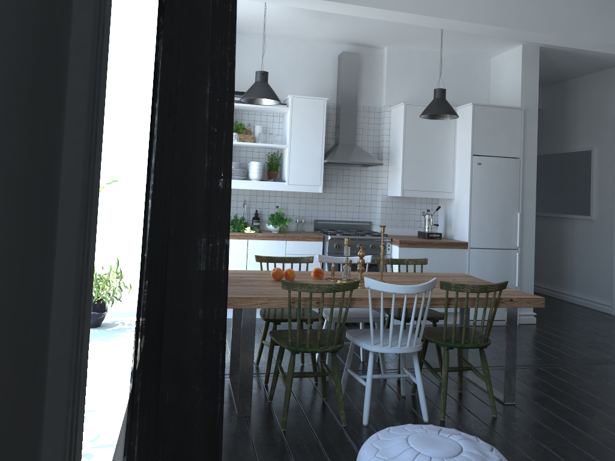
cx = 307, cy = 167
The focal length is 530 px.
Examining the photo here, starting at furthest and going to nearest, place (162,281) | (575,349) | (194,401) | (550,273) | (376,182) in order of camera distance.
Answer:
(550,273), (376,182), (575,349), (194,401), (162,281)

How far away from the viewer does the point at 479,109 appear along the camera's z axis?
570 cm

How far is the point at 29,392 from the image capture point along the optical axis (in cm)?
55

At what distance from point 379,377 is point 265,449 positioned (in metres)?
0.89

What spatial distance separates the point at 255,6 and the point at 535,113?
10.8 ft

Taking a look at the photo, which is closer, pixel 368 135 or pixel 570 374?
pixel 570 374

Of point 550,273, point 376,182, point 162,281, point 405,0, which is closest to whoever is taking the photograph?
point 162,281

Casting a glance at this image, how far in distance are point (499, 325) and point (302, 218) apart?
2.40m

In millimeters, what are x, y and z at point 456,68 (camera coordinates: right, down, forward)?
(1810, -1210, 6439)

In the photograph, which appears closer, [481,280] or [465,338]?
[465,338]

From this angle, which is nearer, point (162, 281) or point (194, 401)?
point (162, 281)

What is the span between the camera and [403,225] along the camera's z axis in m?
6.21

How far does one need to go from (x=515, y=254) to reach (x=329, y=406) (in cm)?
328

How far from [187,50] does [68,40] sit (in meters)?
0.36

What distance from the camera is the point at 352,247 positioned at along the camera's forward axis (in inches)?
217

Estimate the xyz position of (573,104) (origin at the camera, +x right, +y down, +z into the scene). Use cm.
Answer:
(371, -89, 739)

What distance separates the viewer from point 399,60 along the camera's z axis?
6274 mm

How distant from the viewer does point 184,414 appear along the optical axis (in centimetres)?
34

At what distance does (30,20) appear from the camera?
480mm

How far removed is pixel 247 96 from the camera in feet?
15.5

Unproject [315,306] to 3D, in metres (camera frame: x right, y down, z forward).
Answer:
(0.04, 0.80, 3.03)

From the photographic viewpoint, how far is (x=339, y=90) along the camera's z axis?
242 inches

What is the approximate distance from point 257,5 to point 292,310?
9.49 feet
